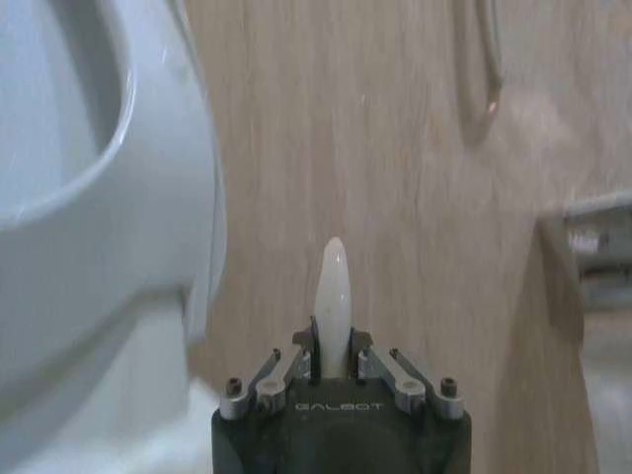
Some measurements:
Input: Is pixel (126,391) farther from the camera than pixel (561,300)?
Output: no
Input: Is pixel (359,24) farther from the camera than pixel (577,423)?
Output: yes
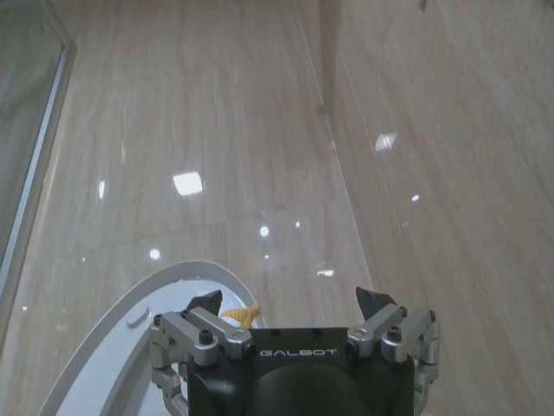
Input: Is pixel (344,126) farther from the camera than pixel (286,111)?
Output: no
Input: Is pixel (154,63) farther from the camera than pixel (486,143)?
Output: yes
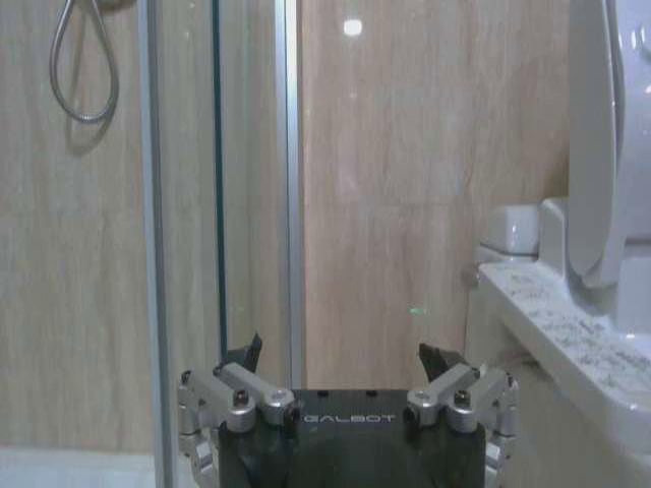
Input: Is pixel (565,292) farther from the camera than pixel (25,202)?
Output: no
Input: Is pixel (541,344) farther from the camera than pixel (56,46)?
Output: no
